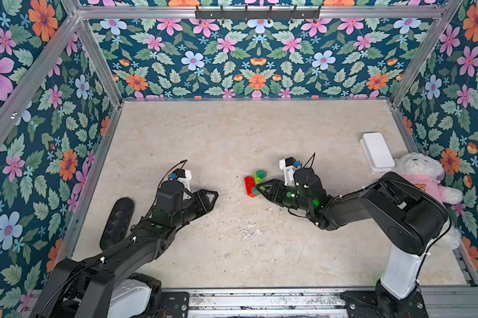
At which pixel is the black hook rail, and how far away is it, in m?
(245, 14), 0.945 m
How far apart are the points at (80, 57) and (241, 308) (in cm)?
93.8
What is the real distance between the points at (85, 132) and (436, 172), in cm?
119.0
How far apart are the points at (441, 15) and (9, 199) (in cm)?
134.9
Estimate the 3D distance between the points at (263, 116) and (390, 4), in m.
0.573
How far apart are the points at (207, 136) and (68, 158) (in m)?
0.468
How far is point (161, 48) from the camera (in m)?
1.073
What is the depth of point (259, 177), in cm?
94.5
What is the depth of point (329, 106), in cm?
121.6
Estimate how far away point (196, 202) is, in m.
0.787
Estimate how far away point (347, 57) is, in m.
1.114
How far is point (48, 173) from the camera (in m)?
0.860
